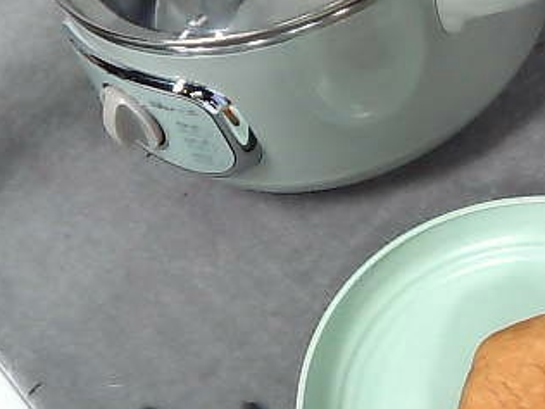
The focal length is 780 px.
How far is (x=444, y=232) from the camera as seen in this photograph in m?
0.376

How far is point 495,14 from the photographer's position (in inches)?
13.53

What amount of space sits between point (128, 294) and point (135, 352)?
0.037m

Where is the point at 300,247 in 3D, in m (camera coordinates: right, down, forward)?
(0.015, 0.023, 0.421)

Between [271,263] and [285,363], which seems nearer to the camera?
[285,363]

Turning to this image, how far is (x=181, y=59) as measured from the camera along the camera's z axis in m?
0.334

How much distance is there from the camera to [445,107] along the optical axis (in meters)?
0.375

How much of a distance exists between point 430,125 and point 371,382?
0.406ft

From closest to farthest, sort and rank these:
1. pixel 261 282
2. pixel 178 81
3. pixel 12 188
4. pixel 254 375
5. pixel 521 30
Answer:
pixel 178 81 → pixel 521 30 → pixel 254 375 → pixel 261 282 → pixel 12 188

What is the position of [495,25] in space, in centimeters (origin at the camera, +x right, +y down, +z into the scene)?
(9.4, -7.6, 34.9)

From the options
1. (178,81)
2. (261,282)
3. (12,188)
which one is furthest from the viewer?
(12,188)

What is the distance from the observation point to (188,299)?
1.398 ft

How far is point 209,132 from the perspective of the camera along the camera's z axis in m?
0.362

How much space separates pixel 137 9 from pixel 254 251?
0.152m

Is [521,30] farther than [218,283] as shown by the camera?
No

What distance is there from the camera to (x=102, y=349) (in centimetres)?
42.6

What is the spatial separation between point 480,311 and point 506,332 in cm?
5.1

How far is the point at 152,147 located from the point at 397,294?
0.141 m

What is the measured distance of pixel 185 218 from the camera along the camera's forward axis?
453mm

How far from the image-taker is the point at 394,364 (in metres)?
0.368

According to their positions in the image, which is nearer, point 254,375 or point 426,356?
point 426,356

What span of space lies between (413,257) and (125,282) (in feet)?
0.547

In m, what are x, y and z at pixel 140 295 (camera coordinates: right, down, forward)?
(-0.075, 0.052, 0.437)
